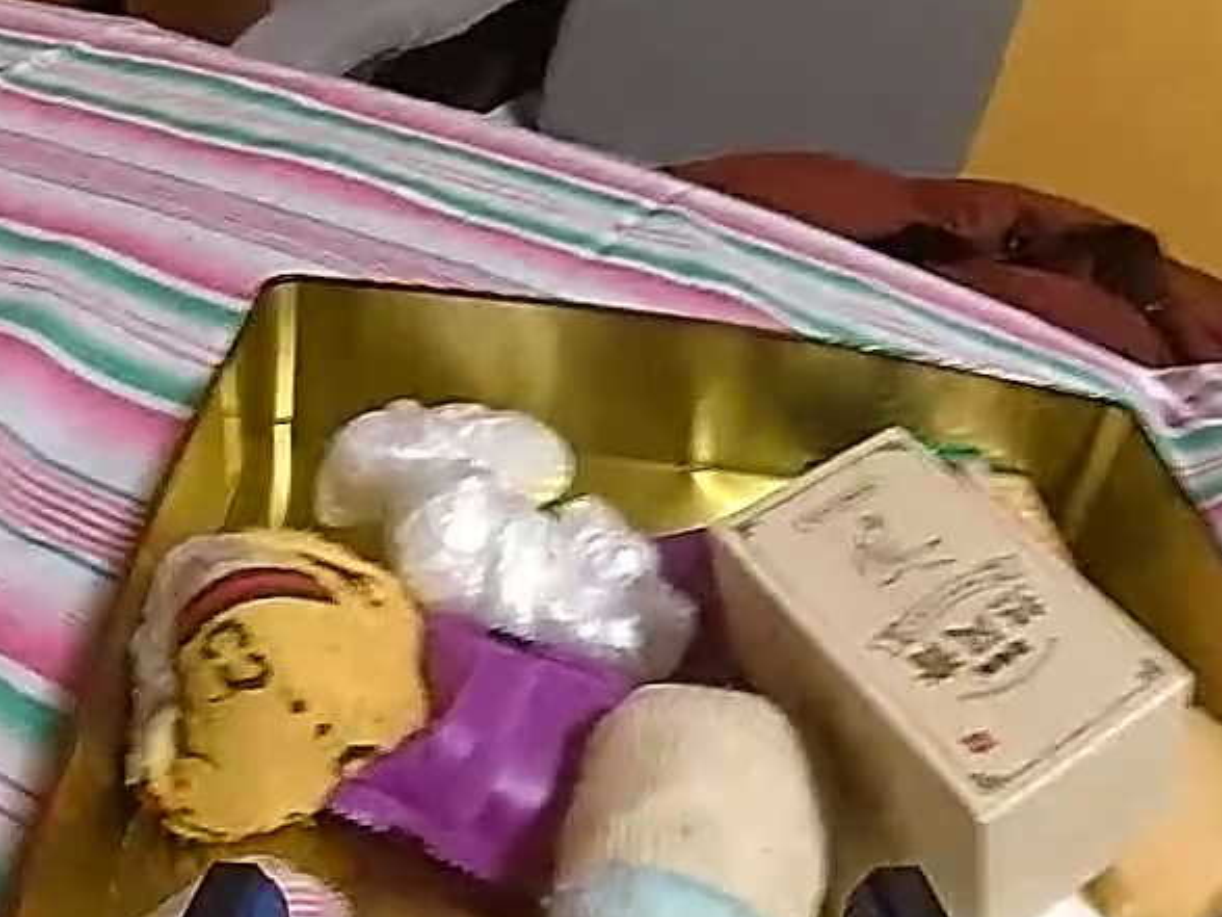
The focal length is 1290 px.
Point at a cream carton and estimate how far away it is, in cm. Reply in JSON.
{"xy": [957, 689], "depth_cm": 22.7}
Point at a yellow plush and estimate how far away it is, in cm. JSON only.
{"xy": [281, 689], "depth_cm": 23.5}
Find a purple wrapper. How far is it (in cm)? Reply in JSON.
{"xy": [489, 741], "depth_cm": 25.4}
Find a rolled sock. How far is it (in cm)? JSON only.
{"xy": [697, 824], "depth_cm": 22.3}
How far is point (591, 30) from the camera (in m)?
1.069
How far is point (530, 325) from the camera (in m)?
0.368
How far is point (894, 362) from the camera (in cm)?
37.9
